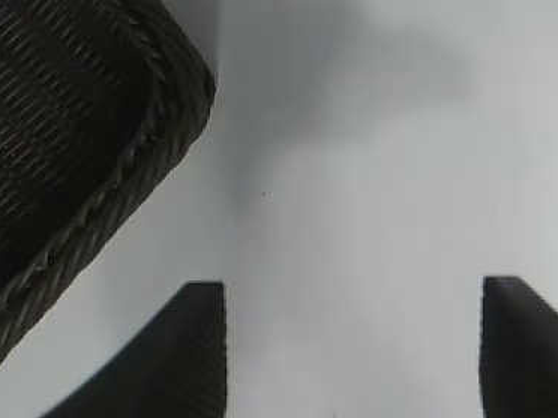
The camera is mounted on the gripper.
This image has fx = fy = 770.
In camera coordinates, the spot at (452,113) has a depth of 0.31 metres.
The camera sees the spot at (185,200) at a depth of 0.35 metres.
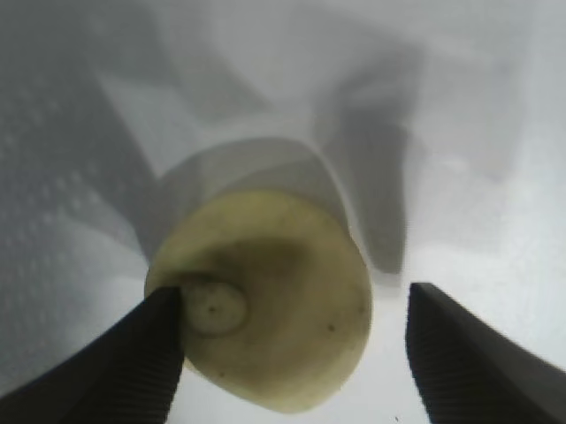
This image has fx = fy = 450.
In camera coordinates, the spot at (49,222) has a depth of 0.15 metres.
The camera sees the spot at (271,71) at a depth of 0.13 metres.
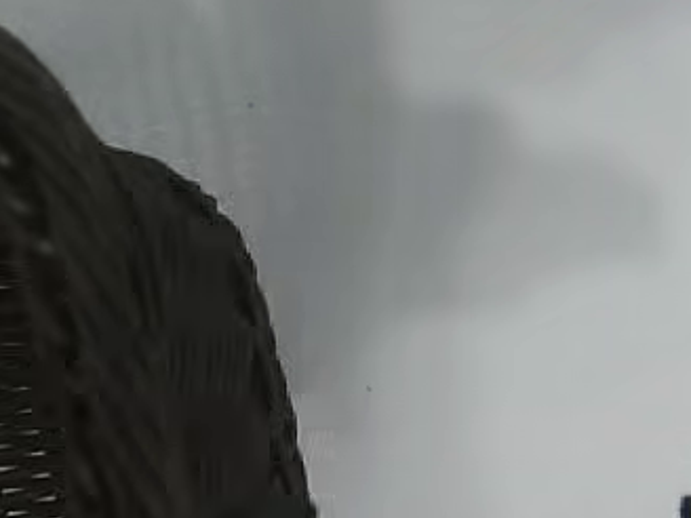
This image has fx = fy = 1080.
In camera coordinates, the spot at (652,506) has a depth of 0.30 metres.
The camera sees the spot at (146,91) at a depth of 0.38 metres.
